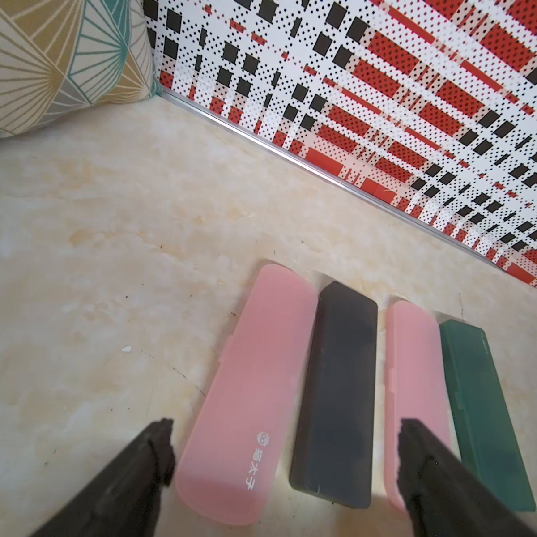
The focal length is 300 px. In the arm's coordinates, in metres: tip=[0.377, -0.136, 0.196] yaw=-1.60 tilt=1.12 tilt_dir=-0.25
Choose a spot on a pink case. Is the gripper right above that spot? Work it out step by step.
Pink case: at (232, 452)
Where the gripper would land: (184, 465)
Offset right in the picture ≈ 0.036 m
Offset up in the picture ≈ 0.009 m
Picture right, in the arm's axes = (cos(yaw), sin(yaw)) = (cos(-1.60), sin(-1.60)) = (-0.029, -1.000)
Picture up, in the arm's axes = (-sin(yaw), cos(yaw)) = (1.000, -0.029)
Move = offset right × picture right + offset up × picture up = 0.036 × (-0.029, -1.000) + 0.009 × (1.000, -0.029) = (0.008, -0.036) m
Target = tip + move = (0.377, -0.136) + (0.008, -0.036) = (0.385, -0.172) m
Distance to move = √(0.008² + (-0.036)²) = 0.037 m
Lined up (within 0.02 m)? 0.037 ≥ 0.02, so no
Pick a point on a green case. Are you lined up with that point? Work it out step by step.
Green case: at (492, 459)
Where the gripper would land: (184, 465)
Offset right in the picture ≈ 0.324 m
Offset up in the picture ≈ 0.010 m
Picture right, in the arm's axes = (cos(yaw), sin(yaw)) = (cos(-1.60), sin(-1.60)) = (-0.029, -1.000)
Picture up, in the arm's axes = (-sin(yaw), cos(yaw)) = (1.000, -0.029)
Move = offset right × picture right + offset up × picture up = 0.324 × (-0.029, -1.000) + 0.010 × (1.000, -0.029) = (0.001, -0.324) m
Target = tip + move = (0.377, -0.136) + (0.001, -0.324) = (0.378, -0.460) m
Distance to move = √(0.001² + (-0.324)²) = 0.324 m
Lined up (within 0.02 m)? 0.324 ≥ 0.02, so no
